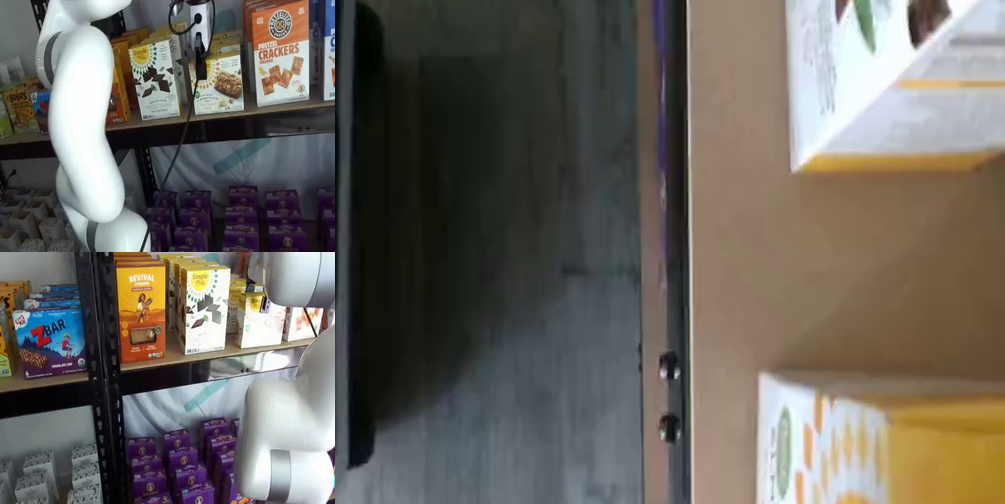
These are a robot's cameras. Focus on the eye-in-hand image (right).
[request] From the camera, how far is the top shelf at (813, 265) (meters)?
[reply] about 0.258 m
[request] What distance separates the surface at (559, 48) from the camera (meters)?
[reply] about 1.021 m
[request] Between the surface at (705, 86) and the surface at (874, 65), which is at greater depth?
[reply] the surface at (705, 86)
[request] Estimate depth: the surface at (820, 466). (Unit: meters)
[reply] about 0.160 m
[request] If you stretched a string from the surface at (338, 114) straight to the top shelf at (813, 265), how long would it be (meters)?
[reply] about 0.544 m
[request] The surface at (338, 114) is how far from the camera (meters)?
[reply] about 0.703 m
[request] Estimate, in the real 3D scene, the distance from the surface at (947, 98) to the surface at (874, 65). (Unit: meters)
[reply] about 0.018 m
